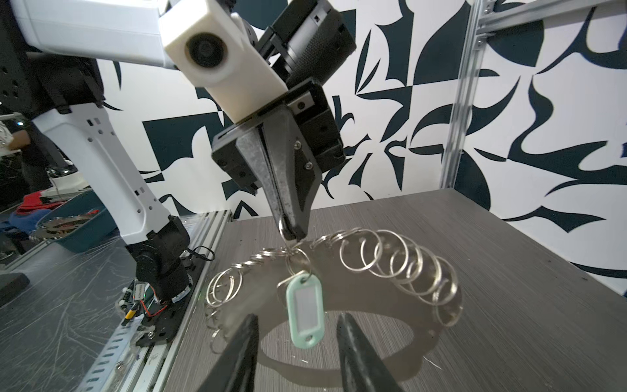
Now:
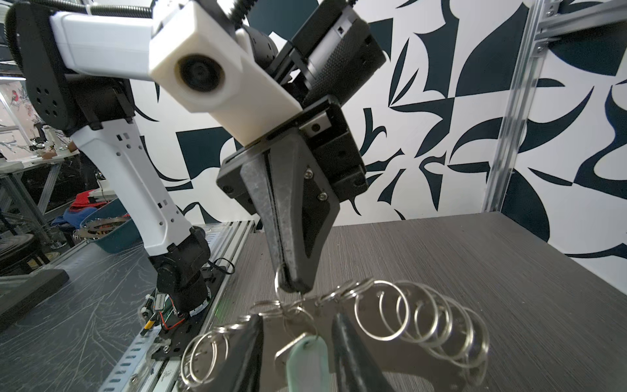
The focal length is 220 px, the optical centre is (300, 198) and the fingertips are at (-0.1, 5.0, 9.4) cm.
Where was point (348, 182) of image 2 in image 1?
[329, 154]
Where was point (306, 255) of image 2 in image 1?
[300, 209]
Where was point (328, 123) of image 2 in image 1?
[312, 102]
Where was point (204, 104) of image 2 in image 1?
[207, 79]
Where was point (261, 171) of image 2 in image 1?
[256, 142]
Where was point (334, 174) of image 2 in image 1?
[317, 147]
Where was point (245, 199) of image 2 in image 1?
[237, 172]
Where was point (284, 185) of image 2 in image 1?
[279, 152]
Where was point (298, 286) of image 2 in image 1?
[296, 232]
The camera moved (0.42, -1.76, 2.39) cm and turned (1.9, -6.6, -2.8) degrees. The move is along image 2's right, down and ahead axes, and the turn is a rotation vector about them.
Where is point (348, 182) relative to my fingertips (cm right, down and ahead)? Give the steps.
Match in image 1: (329, 154)
Lens distortion: small, but non-square pixels can throw off triangulation
Estimated depth ≈ 15.9 cm
Right of the camera = (x - centre x) * depth / focal length = (348 - 300) * 15.9 / 220 = 3.5 cm
Down from the camera = (y - centre y) * depth / focal length = (182 - 198) * 15.9 / 220 = -1.2 cm
From the fingertips = (right, down, depth) - fingertips = (3.5, -1.2, 15.9) - (-0.1, 5.0, 9.4) = (3.6, -6.2, 6.5) cm
If I closed now, would that point be between the fingertips? no
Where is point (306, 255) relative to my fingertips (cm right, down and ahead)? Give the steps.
Match in image 1: (300, 209)
Lens distortion: small
With the camera's turn undone = (300, 209) rotated by (-1.9, 6.6, 2.8) degrees = (325, 217)
Shift in y = 217 - 255 = -38 px
Pixels from centre = 217 - 198 = 19 px
Depth = (focal length * move down - pixels from centre * move ahead) / shift = (220 * (-1.76) - 19 * 2.39) / (-38) = (-387.2 - 45.41) / (-38) = -432.61 / (-38) = 11.4 cm
Right of the camera ≈ 0.3 cm
Down from the camera ≈ 2.8 cm
From the fingertips = (right, down, depth) - fingertips = (0.3, 2.8, 11.4) - (-0.1, 5.0, 9.4) = (0.4, -2.2, 2.0) cm
If I closed now, would that point be between the fingertips? no
